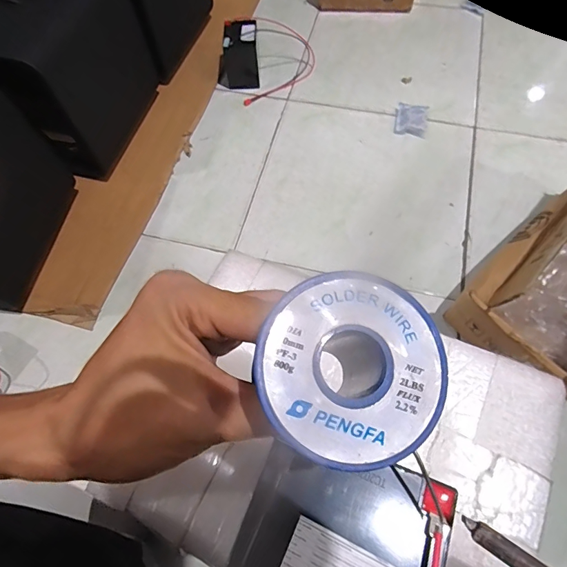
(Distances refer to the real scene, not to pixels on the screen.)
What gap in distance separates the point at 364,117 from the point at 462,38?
1.134ft

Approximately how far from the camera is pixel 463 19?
3.133ft

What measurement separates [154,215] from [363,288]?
70.1 cm

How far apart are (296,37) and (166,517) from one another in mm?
1003

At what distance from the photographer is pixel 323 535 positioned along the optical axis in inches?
7.16

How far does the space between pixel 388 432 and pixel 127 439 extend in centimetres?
9.6

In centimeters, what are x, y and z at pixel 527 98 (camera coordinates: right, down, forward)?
(50.7, -38.4, 83.3)

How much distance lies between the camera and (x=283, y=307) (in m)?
0.137

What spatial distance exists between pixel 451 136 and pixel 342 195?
26.2 cm

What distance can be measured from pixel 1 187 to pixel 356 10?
35.15 inches

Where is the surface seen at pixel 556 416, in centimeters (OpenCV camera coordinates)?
(19.6, 9.5, 28.7)

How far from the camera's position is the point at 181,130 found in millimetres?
848

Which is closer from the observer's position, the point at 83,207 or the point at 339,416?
the point at 339,416

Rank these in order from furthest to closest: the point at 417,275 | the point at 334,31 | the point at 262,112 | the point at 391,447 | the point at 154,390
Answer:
1. the point at 334,31
2. the point at 262,112
3. the point at 417,275
4. the point at 154,390
5. the point at 391,447

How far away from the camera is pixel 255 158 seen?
0.818m

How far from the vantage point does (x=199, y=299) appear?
0.513ft

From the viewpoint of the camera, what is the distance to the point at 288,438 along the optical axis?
0.126 m

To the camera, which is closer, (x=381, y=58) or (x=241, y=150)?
(x=241, y=150)

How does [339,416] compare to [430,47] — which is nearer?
[339,416]

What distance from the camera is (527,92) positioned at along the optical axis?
0.843 meters

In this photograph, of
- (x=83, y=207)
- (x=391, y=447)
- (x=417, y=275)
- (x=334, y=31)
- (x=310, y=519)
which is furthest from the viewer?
(x=334, y=31)

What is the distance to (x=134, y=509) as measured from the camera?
0.272 metres

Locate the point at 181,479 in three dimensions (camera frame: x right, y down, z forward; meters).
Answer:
(-0.071, 0.137, 0.280)
